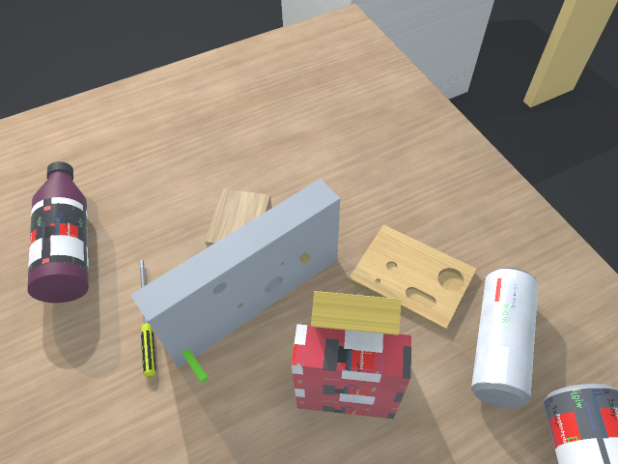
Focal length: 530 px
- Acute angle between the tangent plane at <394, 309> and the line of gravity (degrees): 65°
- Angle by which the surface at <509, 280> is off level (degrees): 18°
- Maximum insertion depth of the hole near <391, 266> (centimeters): 0.4cm
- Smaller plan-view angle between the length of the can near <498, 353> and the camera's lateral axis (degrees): 73°
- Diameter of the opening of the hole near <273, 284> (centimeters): 2.4cm
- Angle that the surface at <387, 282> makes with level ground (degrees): 0°
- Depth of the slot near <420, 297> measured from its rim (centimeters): 0.5cm
